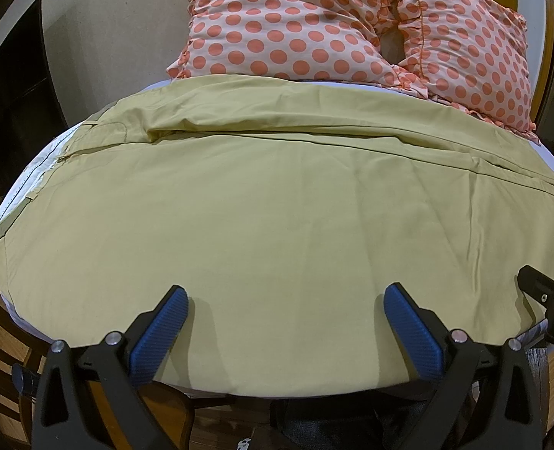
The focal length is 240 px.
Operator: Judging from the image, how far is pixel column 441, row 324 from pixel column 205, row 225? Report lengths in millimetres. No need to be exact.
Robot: Roughly 138 millimetres
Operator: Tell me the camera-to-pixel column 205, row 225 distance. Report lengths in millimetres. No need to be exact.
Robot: Roughly 146 millimetres
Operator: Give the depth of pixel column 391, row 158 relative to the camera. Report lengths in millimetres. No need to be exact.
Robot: Roughly 187 millimetres
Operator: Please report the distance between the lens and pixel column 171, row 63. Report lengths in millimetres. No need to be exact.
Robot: Roughly 492 millimetres
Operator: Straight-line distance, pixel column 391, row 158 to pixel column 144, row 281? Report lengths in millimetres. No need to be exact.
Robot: Roughly 214 millimetres
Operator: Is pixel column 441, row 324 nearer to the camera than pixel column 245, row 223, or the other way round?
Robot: Pixel column 441, row 324
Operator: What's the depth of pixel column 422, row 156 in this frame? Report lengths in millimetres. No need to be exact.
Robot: Roughly 192 millimetres
